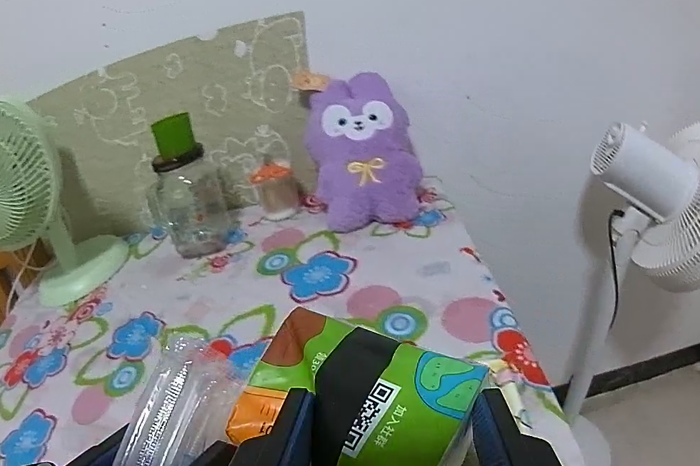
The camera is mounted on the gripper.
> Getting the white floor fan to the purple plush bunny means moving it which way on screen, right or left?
left
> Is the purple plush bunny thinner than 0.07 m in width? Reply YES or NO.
NO.
